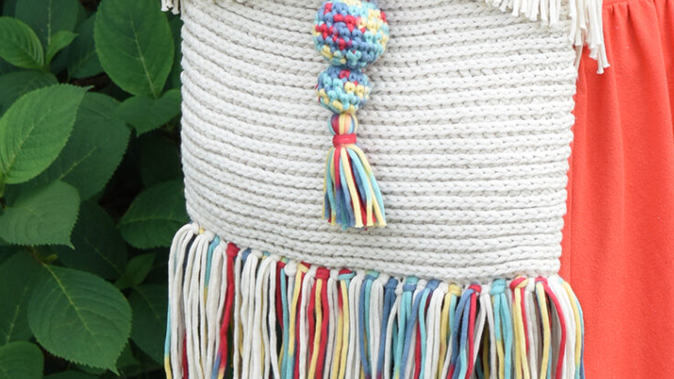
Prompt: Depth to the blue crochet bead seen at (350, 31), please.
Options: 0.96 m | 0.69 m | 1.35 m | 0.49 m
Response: 1.35 m

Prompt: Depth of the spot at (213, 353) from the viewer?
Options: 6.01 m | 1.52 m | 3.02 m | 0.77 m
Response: 1.52 m

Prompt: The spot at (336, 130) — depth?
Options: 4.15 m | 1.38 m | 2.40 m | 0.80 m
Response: 1.38 m

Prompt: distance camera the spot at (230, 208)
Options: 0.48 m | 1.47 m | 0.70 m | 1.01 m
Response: 1.47 m

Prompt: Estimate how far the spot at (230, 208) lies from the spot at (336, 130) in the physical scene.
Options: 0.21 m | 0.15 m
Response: 0.15 m

